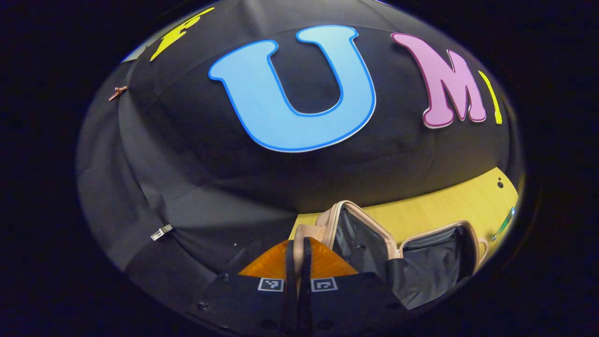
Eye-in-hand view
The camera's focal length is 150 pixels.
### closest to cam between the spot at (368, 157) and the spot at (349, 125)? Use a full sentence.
Of the spot at (349, 125) and the spot at (368, 157), the one nearer the lens is the spot at (349, 125).

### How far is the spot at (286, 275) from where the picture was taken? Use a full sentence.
The z-distance from the camera to the spot at (286, 275) is 2.9 inches.

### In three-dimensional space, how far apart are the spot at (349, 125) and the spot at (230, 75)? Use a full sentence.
The spot at (230, 75) lies at a distance from the spot at (349, 125) of about 10.6 inches.

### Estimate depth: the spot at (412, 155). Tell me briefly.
The depth of the spot at (412, 155) is 12.3 inches.

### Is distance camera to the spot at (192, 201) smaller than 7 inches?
Nope

